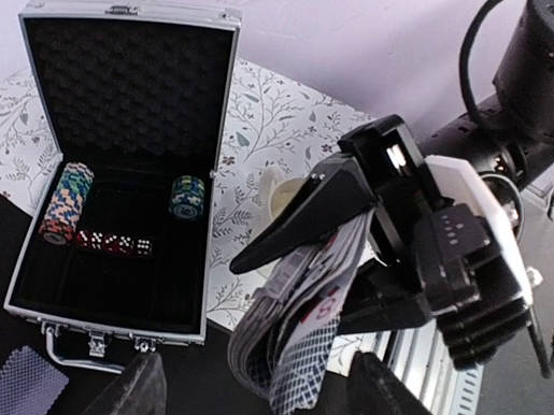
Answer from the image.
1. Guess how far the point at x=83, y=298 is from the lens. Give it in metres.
0.33 m or so.
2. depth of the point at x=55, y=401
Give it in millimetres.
About 270 mm from the camera.
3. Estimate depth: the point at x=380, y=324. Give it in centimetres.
The point at x=380, y=324 sits about 16 cm away.
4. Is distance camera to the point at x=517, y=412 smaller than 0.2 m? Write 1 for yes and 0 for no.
0
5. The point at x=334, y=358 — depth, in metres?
0.37 m, roughly.
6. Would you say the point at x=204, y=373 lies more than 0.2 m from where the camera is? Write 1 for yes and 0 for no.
1
